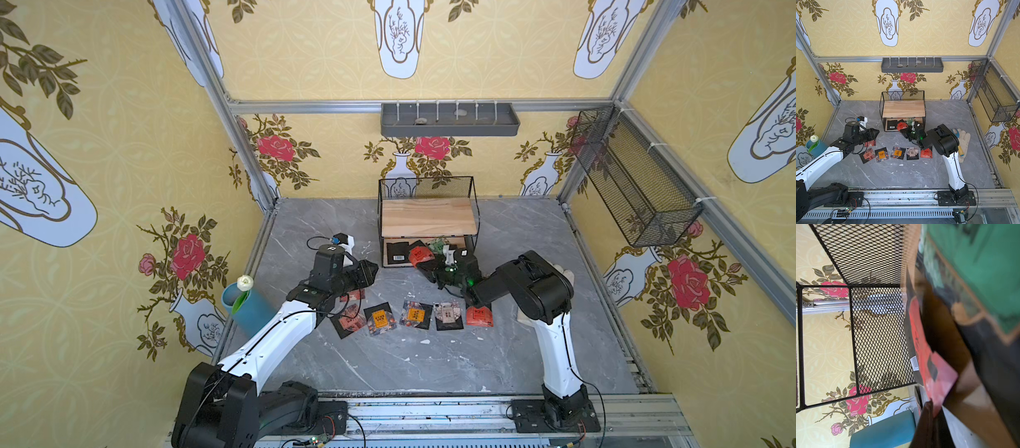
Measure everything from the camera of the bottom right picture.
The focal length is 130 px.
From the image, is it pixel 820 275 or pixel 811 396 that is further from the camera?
pixel 811 396

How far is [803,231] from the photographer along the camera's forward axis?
1.157ft

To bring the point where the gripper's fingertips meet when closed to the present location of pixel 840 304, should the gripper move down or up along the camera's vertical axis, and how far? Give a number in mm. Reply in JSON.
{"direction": "up", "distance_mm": 193}

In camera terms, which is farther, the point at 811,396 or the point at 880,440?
the point at 811,396

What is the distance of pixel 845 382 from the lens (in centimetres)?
65.2

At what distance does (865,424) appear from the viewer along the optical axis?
2.069 feet

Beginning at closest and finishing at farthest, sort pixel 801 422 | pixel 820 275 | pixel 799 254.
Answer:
pixel 799 254 → pixel 820 275 → pixel 801 422

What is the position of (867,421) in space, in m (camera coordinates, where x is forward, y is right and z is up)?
(0.632, -0.185, -0.376)

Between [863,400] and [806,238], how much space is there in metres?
0.59

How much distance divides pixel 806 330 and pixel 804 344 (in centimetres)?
6.2

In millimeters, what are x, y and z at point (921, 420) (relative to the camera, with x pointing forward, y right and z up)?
(72, 8, -45)

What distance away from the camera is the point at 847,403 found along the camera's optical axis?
25.13 inches

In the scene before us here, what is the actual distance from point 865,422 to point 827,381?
249 mm

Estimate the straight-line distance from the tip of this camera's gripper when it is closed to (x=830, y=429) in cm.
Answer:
70.7

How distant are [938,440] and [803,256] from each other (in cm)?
54.1

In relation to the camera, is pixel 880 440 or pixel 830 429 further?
pixel 830 429

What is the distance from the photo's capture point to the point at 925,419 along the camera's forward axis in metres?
0.07

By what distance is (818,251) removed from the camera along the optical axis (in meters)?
0.41

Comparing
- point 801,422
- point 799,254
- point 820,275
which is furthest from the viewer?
point 801,422

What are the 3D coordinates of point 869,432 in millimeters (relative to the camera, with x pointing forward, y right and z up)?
(466, -129, -312)

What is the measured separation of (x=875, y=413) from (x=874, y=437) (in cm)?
19.6

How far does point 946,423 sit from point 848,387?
0.68 meters

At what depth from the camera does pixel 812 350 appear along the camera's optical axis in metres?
0.66

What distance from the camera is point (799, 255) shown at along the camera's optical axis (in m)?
0.42

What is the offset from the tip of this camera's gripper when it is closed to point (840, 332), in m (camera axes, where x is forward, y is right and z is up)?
(0.596, -0.341, 0.069)

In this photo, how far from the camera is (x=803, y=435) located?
1.980 ft
